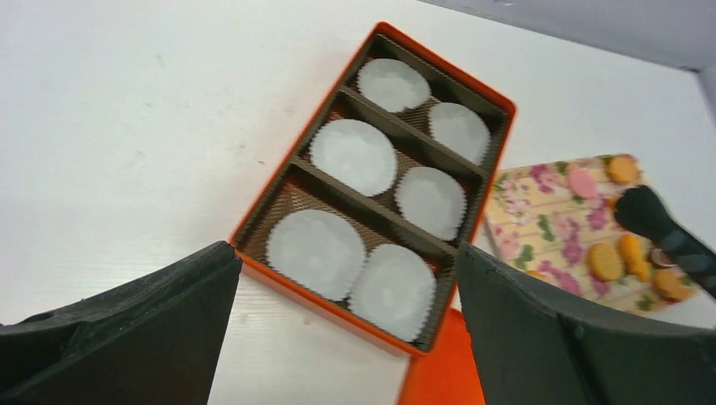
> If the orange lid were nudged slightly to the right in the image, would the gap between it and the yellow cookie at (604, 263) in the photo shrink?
yes
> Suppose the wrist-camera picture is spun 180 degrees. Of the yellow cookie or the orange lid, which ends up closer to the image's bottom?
the yellow cookie
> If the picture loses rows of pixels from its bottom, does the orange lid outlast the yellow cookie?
no
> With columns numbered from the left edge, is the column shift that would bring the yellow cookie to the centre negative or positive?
negative
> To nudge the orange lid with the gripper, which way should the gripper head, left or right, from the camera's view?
right
